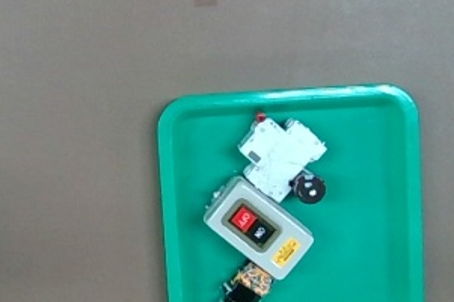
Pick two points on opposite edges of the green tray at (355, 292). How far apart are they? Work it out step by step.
True size ≈ 26.5 cm
Edge pixels: (167, 254), (421, 240)
Size in the image = √((421 − 167)² + (254 − 240)²) = 254 px
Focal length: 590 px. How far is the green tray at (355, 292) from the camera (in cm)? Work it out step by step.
Distance from the camera = focal length × true size ÷ size in the image = 590 × 26.5 ÷ 254 = 61.6 cm
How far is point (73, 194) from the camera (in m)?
0.62
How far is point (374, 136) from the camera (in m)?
0.61
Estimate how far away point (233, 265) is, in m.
0.62
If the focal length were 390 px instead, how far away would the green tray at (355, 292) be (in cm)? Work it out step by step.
Distance from the camera = focal length × true size ÷ size in the image = 390 × 26.5 ÷ 254 = 40.7 cm
